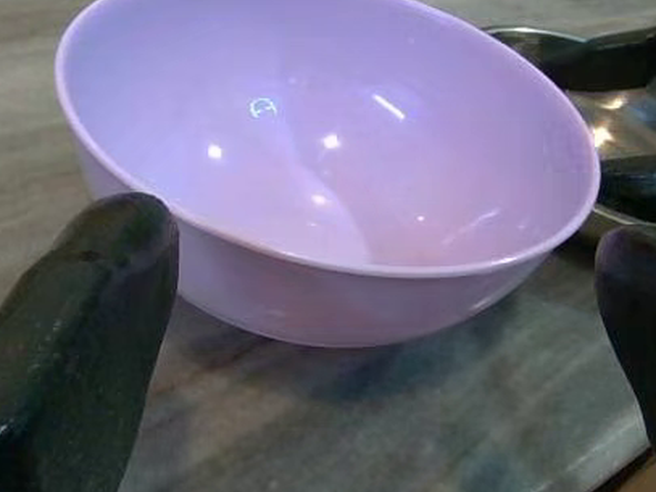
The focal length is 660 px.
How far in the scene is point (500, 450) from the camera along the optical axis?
176mm

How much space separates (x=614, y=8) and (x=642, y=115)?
214 mm

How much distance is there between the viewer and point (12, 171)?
21.2 centimetres

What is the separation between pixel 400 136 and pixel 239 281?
11.0cm

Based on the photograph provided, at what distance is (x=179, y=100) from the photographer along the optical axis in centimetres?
20.4

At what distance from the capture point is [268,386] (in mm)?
174

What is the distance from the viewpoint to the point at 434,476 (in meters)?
0.166

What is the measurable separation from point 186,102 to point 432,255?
93mm

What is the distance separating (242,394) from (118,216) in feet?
0.309

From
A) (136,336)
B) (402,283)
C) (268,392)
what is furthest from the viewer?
(268,392)

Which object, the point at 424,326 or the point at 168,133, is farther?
the point at 168,133

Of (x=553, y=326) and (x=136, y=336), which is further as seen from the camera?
(x=553, y=326)

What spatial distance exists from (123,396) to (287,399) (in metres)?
0.099

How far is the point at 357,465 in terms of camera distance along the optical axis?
0.537 ft

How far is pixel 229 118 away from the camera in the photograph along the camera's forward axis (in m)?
0.217

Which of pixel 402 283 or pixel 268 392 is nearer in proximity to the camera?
pixel 402 283

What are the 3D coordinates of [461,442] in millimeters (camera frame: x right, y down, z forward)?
(36, 52, 175)

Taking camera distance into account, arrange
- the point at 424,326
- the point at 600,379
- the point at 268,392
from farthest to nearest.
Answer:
the point at 600,379 > the point at 268,392 > the point at 424,326

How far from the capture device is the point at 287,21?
214 millimetres

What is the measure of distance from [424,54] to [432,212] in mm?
55

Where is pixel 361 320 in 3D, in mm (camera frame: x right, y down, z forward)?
(7, 16, 138)

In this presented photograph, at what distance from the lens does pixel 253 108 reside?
22.1 centimetres

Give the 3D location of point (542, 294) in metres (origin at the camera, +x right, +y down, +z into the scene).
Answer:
(0.073, 0.016, 0.222)
